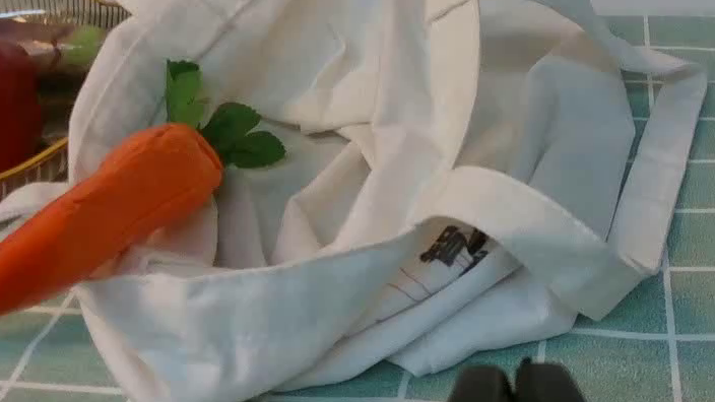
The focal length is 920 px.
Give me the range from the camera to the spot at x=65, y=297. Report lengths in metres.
~0.375 m

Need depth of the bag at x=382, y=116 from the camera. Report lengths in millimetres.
~373 mm

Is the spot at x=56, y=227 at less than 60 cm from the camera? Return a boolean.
True

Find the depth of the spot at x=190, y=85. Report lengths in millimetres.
~417 mm

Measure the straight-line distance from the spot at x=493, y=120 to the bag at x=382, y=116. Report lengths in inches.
~2.7 in

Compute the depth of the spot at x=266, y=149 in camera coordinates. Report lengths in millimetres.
~436 mm

